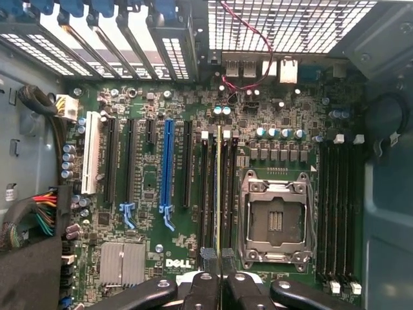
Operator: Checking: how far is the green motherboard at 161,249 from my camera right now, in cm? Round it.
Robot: Its depth is about 27cm.
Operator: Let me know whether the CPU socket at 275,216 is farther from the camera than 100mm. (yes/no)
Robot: Yes
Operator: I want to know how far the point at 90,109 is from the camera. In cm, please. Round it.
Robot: Approximately 28cm.
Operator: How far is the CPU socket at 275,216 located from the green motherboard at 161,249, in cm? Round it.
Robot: My estimate is 12cm.
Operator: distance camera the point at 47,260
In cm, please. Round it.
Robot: About 23cm from the camera.
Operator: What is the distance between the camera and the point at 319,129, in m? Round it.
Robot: Maybe 0.27m.
